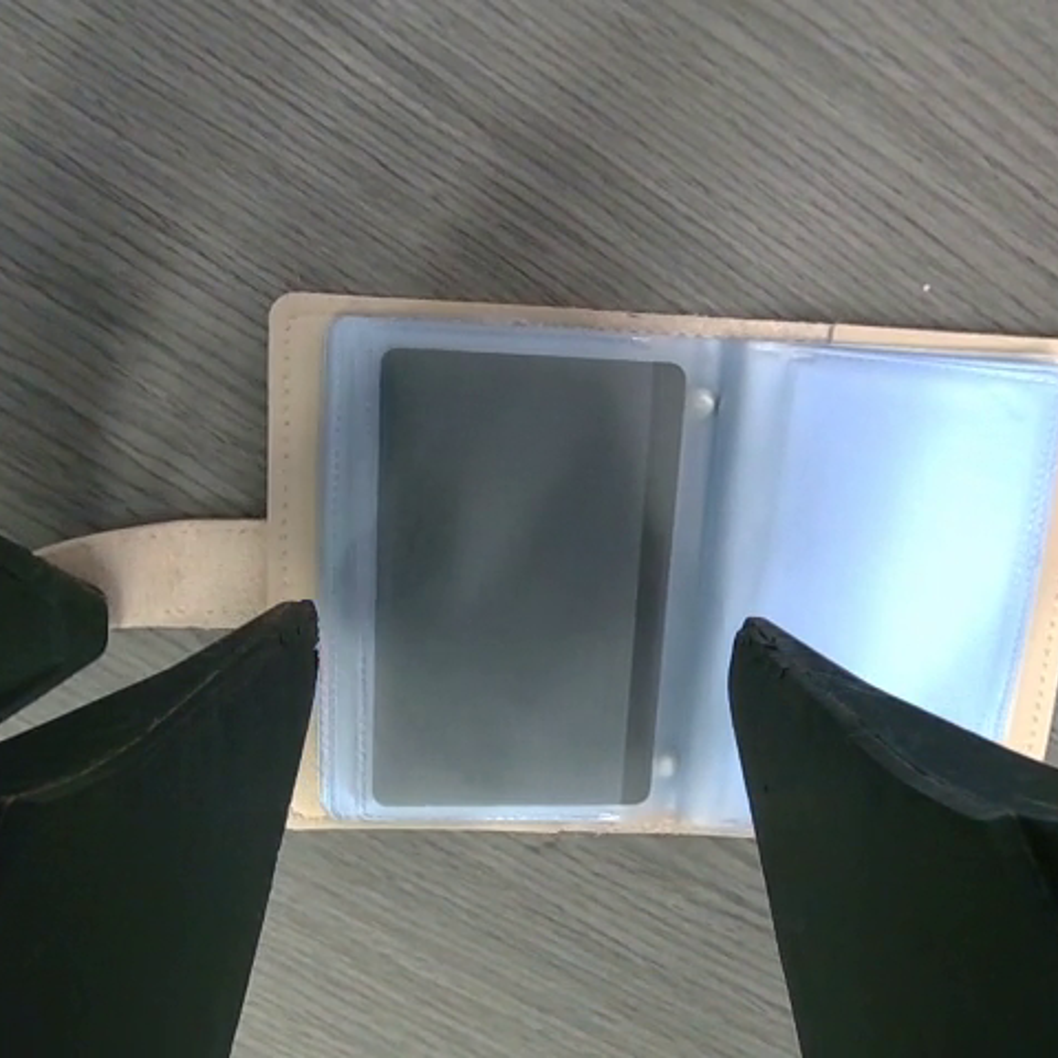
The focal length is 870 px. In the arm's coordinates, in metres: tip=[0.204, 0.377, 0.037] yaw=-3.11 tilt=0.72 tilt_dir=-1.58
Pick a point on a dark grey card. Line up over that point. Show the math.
Dark grey card: at (527, 468)
Spot straight below the gripper: (517, 612)
Gap right in the image ~ 0.002 m
Gap up in the image ~ 0.027 m
Image right, in the arm's axes = (cos(yaw), sin(yaw)) = (cos(-3.11), sin(-3.11)) = (-1.000, -0.032)
Image up, in the arm's axes = (-sin(yaw), cos(yaw)) = (0.032, -1.000)
Move = gap right * image right + gap up * image up = 0.002 * (-1.000, -0.032) + 0.027 * (0.032, -1.000) = (-0.001, -0.027) m
New position = tip + move = (0.204, 0.377) + (-0.001, -0.027) = (0.203, 0.350) m
Distance to move = sqrt((-0.001)**2 + (-0.027)**2) = 0.027 m
Lined up already (within 0.02 m)? 0.027 >= 0.02, so no
